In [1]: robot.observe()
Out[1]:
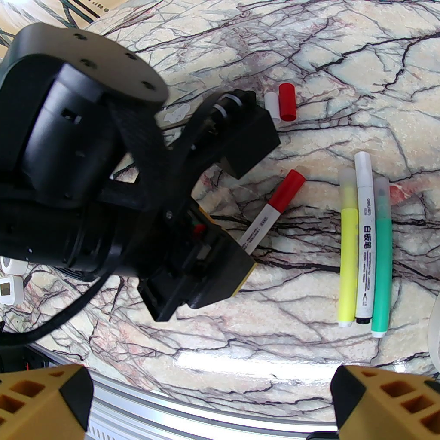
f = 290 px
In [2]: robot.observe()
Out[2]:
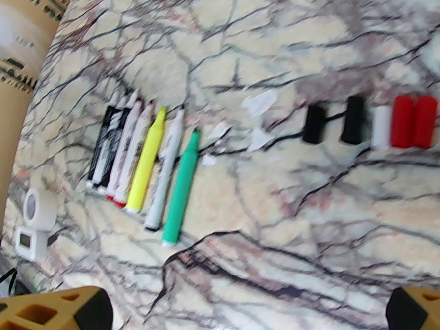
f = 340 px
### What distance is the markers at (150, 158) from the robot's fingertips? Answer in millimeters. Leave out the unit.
282

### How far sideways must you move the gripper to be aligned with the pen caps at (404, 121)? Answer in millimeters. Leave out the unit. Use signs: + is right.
109

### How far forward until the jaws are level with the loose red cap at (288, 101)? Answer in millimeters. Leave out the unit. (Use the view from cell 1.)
223

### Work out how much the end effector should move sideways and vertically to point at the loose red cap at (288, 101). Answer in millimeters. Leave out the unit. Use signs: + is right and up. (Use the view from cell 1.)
(69, 72)

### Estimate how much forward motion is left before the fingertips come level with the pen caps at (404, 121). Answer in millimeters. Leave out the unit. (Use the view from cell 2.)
146

